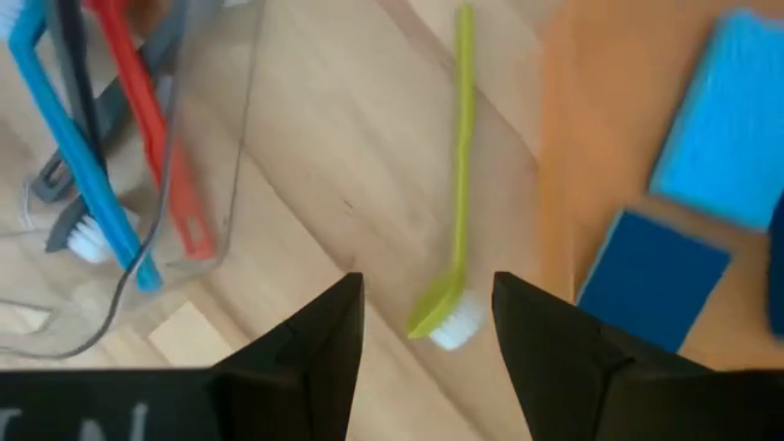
fingertips to the blue sponge near (657, 273) = 181 mm
the red brush distance (gripper tips) = 198 mm
